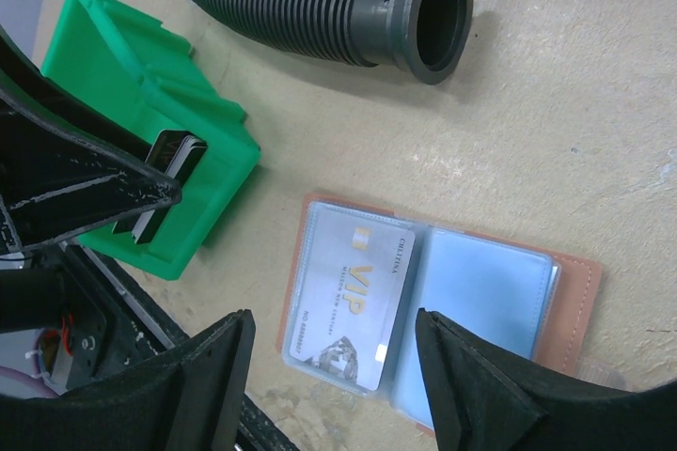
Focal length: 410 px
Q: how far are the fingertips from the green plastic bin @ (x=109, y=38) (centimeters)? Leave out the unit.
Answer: 23.8
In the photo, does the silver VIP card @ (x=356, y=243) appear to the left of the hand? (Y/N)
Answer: N.
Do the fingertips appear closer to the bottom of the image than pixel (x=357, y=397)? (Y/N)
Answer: N.
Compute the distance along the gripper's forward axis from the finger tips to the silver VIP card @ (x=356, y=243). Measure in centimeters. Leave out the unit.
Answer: 6.0
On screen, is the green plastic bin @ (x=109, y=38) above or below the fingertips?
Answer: Above.
